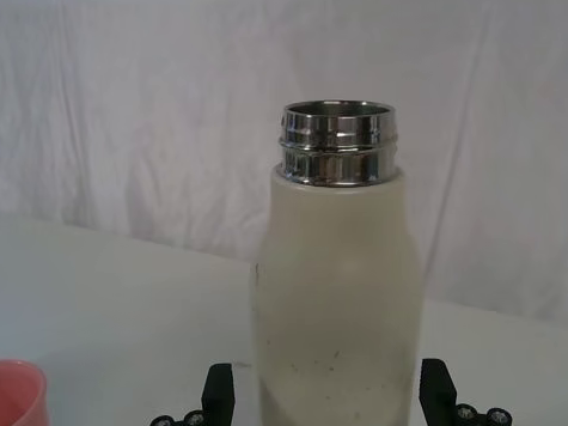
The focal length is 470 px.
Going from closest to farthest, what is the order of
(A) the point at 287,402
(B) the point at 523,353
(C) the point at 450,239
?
1. (A) the point at 287,402
2. (B) the point at 523,353
3. (C) the point at 450,239

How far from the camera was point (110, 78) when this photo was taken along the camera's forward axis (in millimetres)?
656

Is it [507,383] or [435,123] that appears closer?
[507,383]

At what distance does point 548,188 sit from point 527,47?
5.21 inches

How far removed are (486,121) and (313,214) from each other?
1.172 ft

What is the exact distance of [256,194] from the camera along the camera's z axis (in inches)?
23.62

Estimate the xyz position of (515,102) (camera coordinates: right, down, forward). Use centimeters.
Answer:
(21.7, -10.4, 42.9)

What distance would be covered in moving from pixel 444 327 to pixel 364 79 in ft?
0.861

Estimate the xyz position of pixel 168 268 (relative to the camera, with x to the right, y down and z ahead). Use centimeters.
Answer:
(-13.6, 6.6, 56.0)

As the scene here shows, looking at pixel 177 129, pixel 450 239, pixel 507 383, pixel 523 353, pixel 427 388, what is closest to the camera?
pixel 427 388

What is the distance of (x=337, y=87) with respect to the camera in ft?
1.670

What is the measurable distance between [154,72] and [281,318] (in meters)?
0.532

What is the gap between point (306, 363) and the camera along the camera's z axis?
0.163m

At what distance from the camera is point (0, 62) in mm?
744

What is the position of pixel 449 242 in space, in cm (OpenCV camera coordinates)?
(17.8, 3.2, 49.8)

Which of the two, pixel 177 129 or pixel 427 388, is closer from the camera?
pixel 427 388

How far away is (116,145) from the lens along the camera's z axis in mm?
688

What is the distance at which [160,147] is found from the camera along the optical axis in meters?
0.651

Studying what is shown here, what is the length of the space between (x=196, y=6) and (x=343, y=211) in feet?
1.616

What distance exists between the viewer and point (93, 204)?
0.749 m

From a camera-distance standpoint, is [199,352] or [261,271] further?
[199,352]

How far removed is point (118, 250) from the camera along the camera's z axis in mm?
612

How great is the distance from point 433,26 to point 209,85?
0.273 metres
